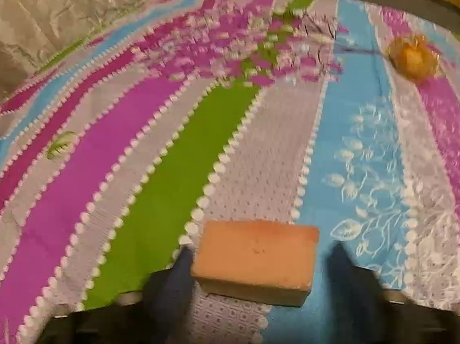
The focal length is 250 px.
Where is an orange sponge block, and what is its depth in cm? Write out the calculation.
Location: (256, 264)
Edge pixels: (195, 252), (313, 269)
Span in the image = √((313 - 195)² + (269 - 252)²) = 119 px
True span ≈ 4.8 cm
Distance from the camera = focal length × true span / span in the image = 250 × 4.8 / 119 = 10.1 cm
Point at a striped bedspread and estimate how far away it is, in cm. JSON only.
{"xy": [138, 183], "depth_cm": 15.9}
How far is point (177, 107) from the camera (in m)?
0.209
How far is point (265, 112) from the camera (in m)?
0.203
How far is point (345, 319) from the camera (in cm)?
11.1
